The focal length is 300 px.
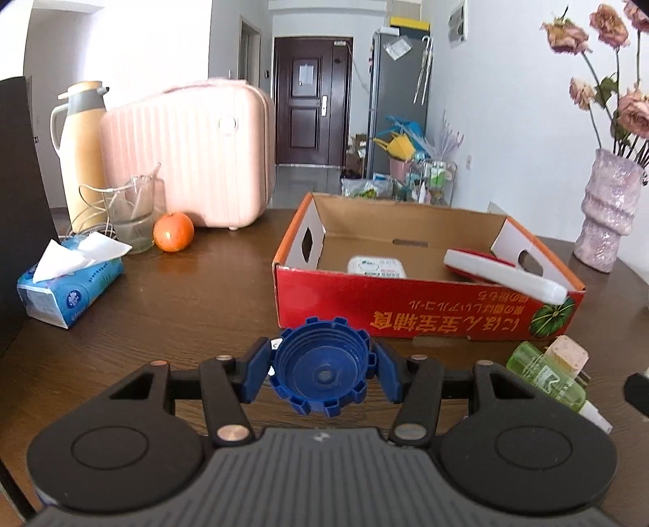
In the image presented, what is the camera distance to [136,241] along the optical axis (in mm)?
403

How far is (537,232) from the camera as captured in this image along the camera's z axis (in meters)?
0.957

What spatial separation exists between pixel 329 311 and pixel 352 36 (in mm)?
4732

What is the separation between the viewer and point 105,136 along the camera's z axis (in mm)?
382

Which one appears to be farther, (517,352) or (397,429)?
(517,352)

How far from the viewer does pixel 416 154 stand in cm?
210.0

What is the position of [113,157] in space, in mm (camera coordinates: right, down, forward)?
(-358, -193, 403)

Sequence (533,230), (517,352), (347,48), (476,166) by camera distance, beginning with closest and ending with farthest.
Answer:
(517,352), (533,230), (476,166), (347,48)

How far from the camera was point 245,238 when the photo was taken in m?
0.462

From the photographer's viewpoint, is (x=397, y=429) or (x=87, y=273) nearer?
(x=397, y=429)

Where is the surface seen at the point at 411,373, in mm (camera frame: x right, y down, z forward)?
(32, 37, 101)

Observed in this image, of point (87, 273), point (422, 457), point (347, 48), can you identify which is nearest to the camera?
point (422, 457)

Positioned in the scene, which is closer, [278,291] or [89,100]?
[278,291]

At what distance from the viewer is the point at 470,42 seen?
4.463 ft

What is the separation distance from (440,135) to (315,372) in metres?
2.538

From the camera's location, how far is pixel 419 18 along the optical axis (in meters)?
2.406

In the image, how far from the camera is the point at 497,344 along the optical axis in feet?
0.887

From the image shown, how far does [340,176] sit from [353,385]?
4110 millimetres

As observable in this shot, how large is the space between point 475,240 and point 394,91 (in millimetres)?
2657

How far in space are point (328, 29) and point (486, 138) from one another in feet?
11.745

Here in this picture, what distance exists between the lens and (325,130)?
4.295 metres

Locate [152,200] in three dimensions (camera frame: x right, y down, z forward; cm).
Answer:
(-27.0, -11.1, 42.0)

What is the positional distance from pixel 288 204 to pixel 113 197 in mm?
2678
